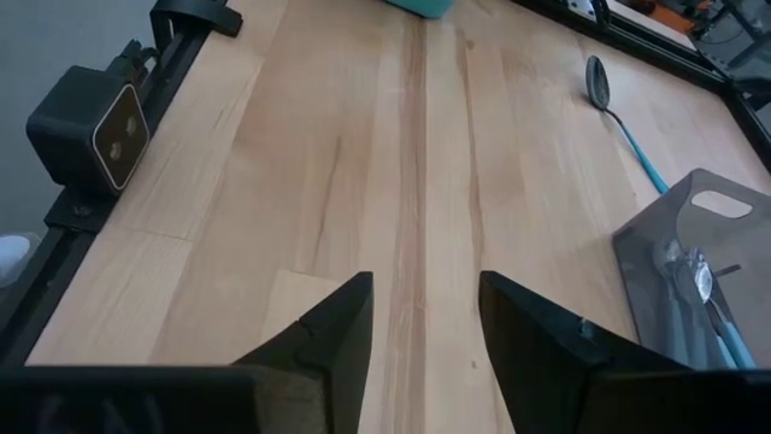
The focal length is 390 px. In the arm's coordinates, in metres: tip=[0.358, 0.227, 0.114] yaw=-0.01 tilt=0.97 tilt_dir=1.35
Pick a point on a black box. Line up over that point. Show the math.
Black box: at (89, 133)
Going straight down, the gripper lands at: (339, 374)
Error right in the picture: about -0.129 m
Error up in the picture: about 0.080 m
Picture right, in the arm's axes = (cos(yaw), sin(yaw)) = (cos(-0.01), sin(-0.01)) = (1.000, -0.010)
Picture up, in the arm's axes = (-sin(yaw), cos(yaw)) = (0.010, 1.000)
Move = error right * picture right + error up * picture up = -0.129 * (1.000, -0.010) + 0.080 * (0.010, 1.000) = (-0.128, 0.081) m
Goal = tip + move = (0.358, 0.227) + (-0.128, 0.081) = (0.230, 0.308) m
Distance to move = sqrt((-0.128)^2 + 0.081^2) = 0.151 m
Lined up already (within 0.02 m)? 0.151 >= 0.02, so no
